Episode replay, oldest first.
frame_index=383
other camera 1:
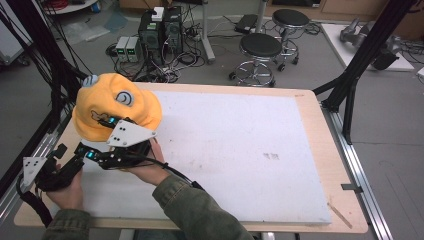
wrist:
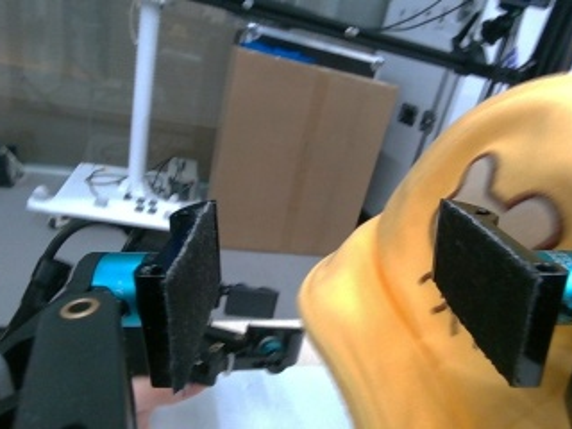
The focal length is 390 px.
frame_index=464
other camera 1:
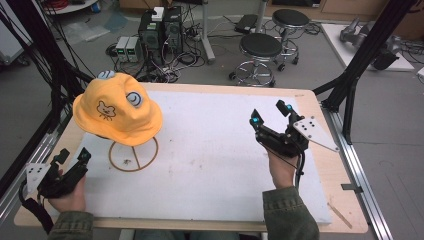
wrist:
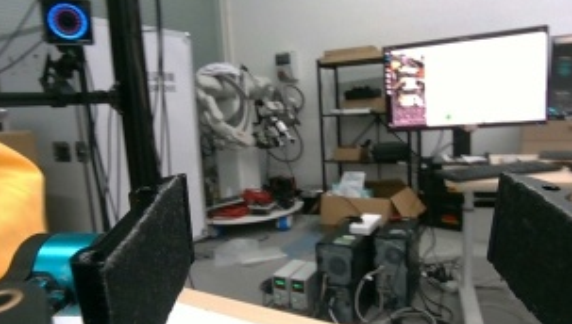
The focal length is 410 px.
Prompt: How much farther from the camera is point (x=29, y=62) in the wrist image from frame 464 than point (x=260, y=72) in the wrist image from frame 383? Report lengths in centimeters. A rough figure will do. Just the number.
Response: 84

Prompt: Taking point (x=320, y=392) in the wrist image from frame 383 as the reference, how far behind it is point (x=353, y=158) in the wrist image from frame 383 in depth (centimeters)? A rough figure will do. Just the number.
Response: 145

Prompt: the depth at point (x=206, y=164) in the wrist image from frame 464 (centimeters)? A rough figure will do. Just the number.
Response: 324

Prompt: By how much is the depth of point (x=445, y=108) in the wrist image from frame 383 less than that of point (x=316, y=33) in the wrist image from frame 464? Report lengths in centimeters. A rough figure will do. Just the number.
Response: 170

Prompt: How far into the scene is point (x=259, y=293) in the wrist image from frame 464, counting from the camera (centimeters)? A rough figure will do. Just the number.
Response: 209

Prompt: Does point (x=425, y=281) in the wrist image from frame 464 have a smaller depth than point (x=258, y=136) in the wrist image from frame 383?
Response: nope

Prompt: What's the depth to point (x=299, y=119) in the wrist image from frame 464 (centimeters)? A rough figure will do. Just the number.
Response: 360

